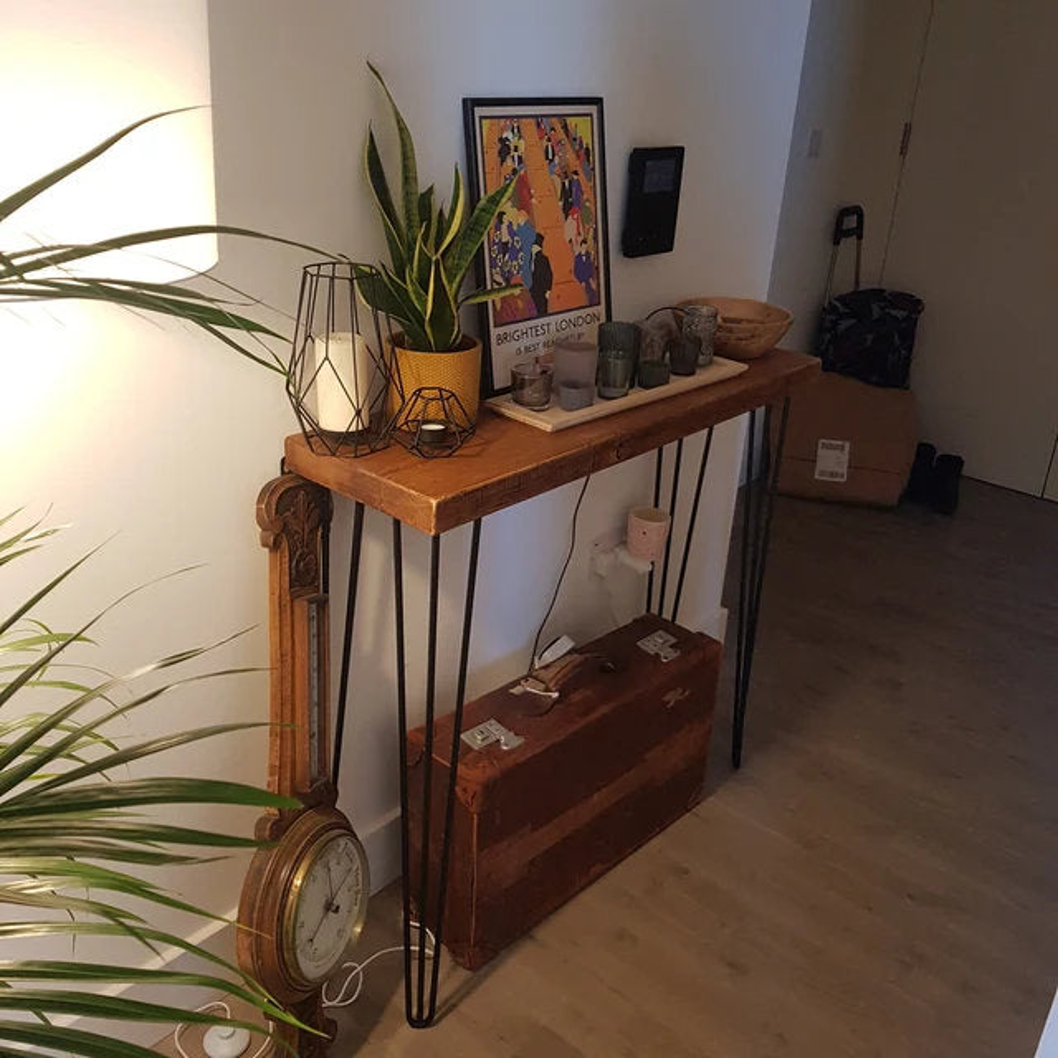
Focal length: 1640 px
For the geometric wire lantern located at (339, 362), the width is 0.17 m.
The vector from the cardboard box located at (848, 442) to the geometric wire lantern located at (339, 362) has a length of 2.66 m.
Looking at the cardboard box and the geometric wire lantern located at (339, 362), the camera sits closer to the geometric wire lantern.
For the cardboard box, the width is 0.41 m.
